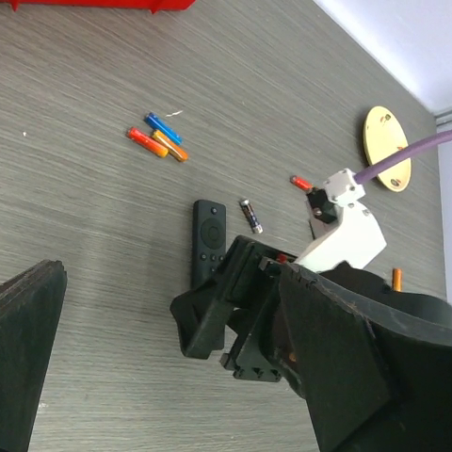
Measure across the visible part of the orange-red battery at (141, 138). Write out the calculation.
Actual span ≈ 4.3 cm
Edges: (128, 130), (165, 154)
Apparent span = √((165 - 128)² + (154 - 130)²) = 44 px
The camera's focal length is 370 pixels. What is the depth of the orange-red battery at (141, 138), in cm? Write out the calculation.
Depth = focal length · actual span / apparent span = 370 · 4.3 / 44 = 36.2 cm
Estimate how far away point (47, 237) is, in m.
0.30
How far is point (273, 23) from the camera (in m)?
0.52
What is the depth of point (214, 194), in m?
0.41
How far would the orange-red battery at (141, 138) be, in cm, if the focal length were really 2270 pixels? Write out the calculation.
Depth = focal length · actual span / apparent span = 2270 · 4.3 / 44 = 221.8 cm
